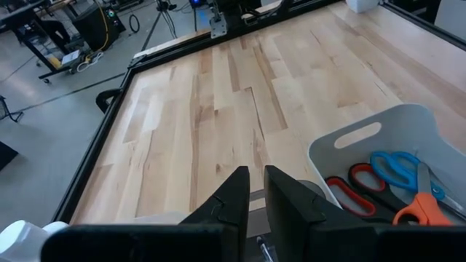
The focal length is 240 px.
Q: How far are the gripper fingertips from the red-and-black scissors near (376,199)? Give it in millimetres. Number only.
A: 226
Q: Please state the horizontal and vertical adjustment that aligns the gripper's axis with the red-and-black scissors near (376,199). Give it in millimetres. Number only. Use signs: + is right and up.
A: [151, -108]
